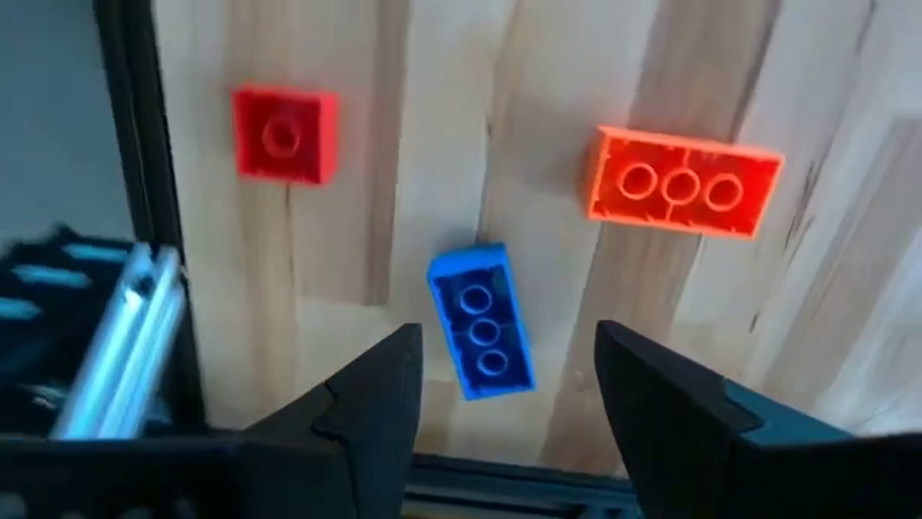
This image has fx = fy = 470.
Gripper-view vertical move to the small red block located at (284,136) ... up
TCP centering move for the orange block located at (685,182) ... right: 6.7 cm; up: 2.3 cm
the small red block located at (284,136) lateral offset from the fingertips ... left: 7.9 cm
jaw tips to the orange block located at (685,182) forward along the gripper's axis ... 7.3 cm
